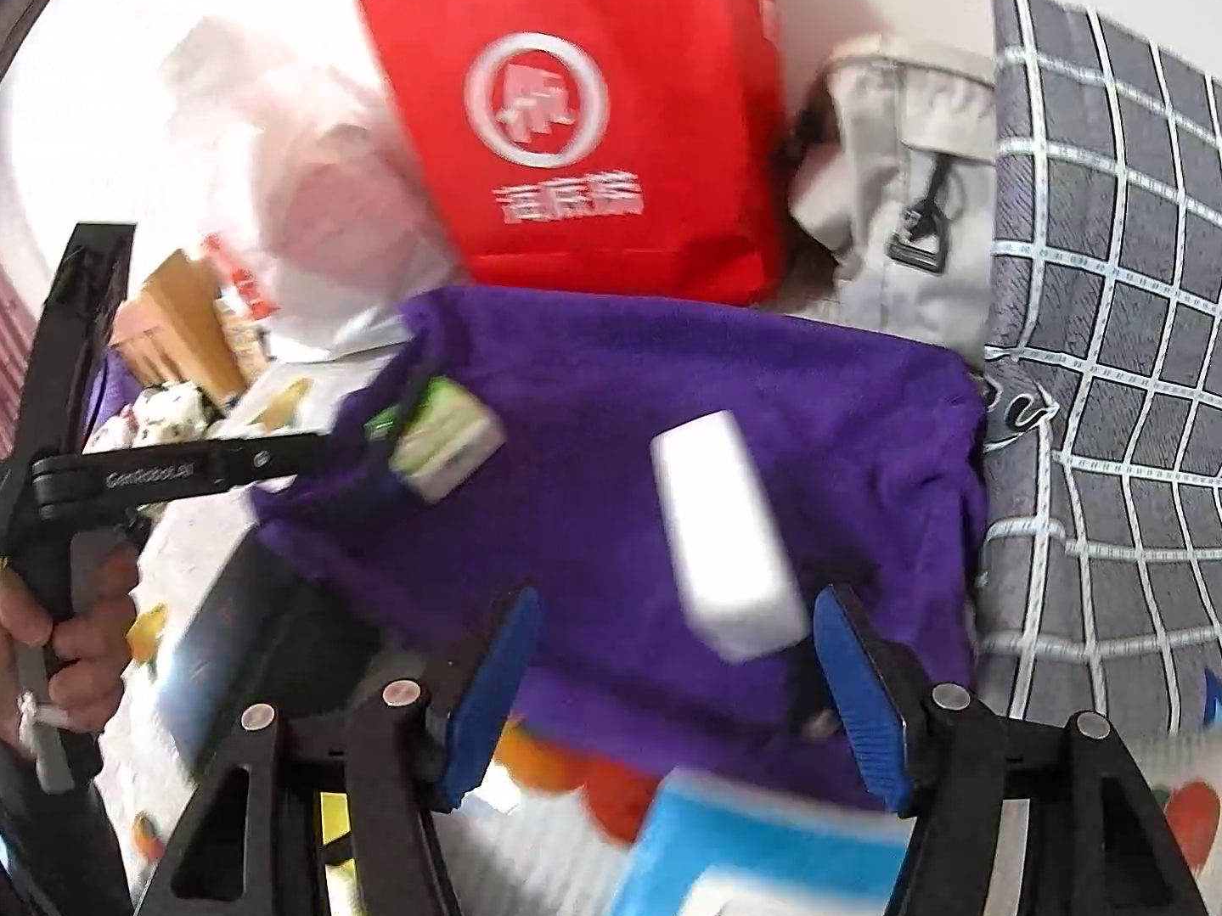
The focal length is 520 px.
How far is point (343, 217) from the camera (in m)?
0.293
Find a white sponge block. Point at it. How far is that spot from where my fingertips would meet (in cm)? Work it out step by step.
Where the fingertips would meet: at (680, 601), depth ≈ 12.9 cm
White sponge block: at (729, 534), depth ≈ 16.3 cm
Forward = object depth − fingertip depth = 16.3 − 12.9 = 3.4 cm
Right of the fingertips ≈ 1.6 cm
Down from the fingertips ≈ -1.2 cm
Straight-line distance = √(forward² + right² + down²) = √(3.4² + 1.6² + (-1.2)²) = 3.9 cm
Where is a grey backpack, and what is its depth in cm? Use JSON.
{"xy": [912, 220], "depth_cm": 22.9}
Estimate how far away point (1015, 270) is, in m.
0.161
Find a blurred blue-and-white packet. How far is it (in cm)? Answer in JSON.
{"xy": [751, 882], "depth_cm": 9.6}
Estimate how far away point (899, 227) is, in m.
0.237
